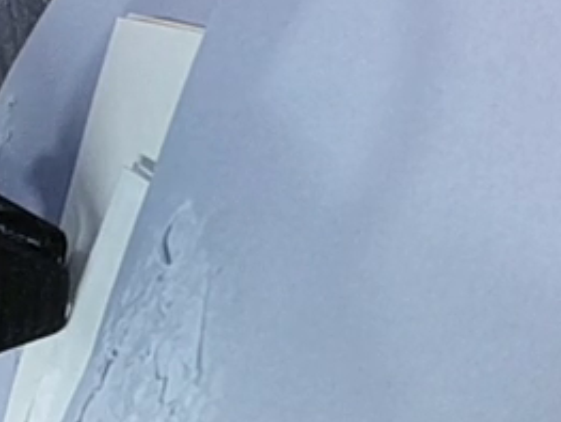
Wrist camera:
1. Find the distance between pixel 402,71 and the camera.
0.106 m.
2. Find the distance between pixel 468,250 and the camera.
0.094 m.
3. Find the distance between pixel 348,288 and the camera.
0.105 m.
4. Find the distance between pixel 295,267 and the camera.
0.112 m.
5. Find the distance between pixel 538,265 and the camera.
0.087 m.
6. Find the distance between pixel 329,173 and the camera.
0.111 m.
